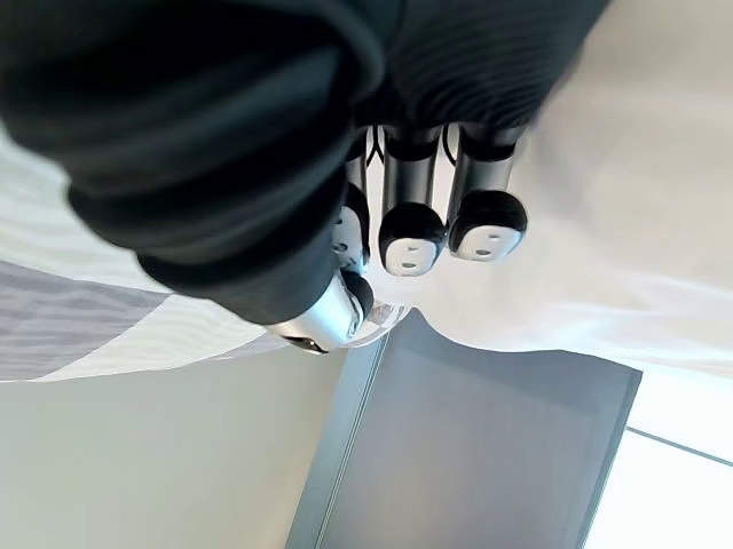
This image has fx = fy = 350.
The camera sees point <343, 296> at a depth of 12.6 centimetres.
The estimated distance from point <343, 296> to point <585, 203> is 15.3 centimetres.
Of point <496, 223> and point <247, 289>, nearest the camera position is point <247, 289>.
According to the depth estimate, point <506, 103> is 10.0 centimetres from the camera.
